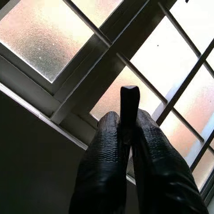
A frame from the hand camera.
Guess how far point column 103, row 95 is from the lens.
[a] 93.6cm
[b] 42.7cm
[b]
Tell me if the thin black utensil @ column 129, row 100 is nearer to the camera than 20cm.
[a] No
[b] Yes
[b]
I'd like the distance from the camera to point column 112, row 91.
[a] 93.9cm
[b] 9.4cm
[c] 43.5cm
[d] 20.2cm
[c]
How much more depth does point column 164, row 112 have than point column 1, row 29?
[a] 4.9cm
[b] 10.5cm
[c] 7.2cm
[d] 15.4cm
[b]
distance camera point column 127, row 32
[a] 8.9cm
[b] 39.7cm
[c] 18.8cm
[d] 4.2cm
[b]
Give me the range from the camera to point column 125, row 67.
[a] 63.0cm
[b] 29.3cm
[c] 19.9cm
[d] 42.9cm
[d]
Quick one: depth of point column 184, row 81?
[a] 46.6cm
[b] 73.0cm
[a]
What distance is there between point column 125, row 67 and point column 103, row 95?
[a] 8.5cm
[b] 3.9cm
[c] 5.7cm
[a]
